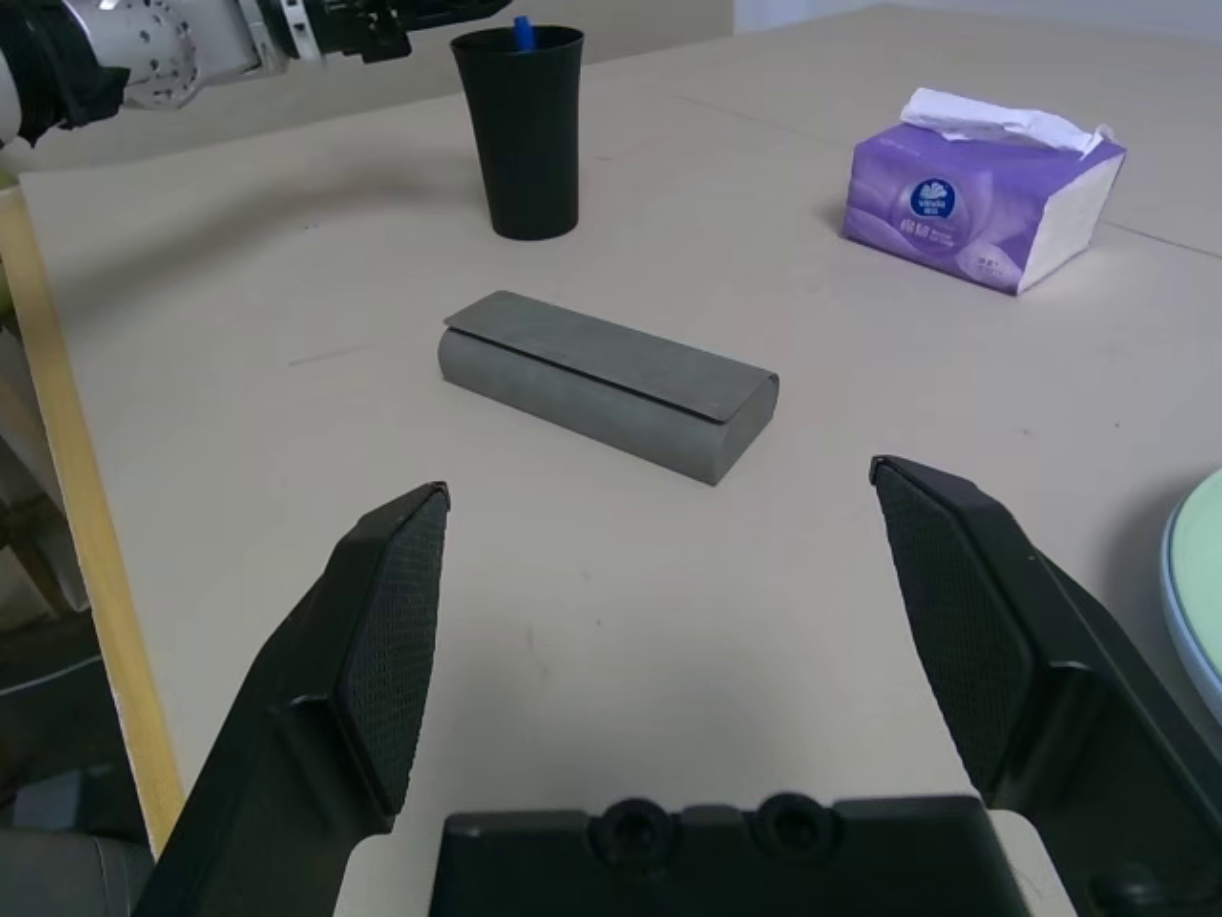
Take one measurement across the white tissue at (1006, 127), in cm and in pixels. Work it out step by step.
True size ~ 10.6 cm
Opposite edges: (906, 108), (1097, 145)
Apparent size = sqrt((1097 - 906)**2 + (145 - 108)**2) = 195 px
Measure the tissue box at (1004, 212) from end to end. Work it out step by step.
True size ~ 14.3 cm
Opposite edges: (848, 199), (1097, 220)
Apparent size = sqrt((1097 - 848)**2 + (220 - 199)**2) = 250 px
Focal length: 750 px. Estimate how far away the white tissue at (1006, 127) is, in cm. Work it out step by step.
Depth = focal length * true size / apparent size = 750 * 10.6 / 195 = 40.8 cm
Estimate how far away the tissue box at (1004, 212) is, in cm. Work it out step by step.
Depth = focal length * true size / apparent size = 750 * 14.3 / 250 = 42.9 cm
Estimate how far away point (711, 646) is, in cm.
25.3
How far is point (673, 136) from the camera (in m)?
0.670
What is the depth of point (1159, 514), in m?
0.290
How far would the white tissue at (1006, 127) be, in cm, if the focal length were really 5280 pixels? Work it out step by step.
Depth = focal length * true size / apparent size = 5280 * 10.6 / 195 = 287.0 cm
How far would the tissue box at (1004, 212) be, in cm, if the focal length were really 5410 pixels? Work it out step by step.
Depth = focal length * true size / apparent size = 5410 * 14.3 / 250 = 309.5 cm
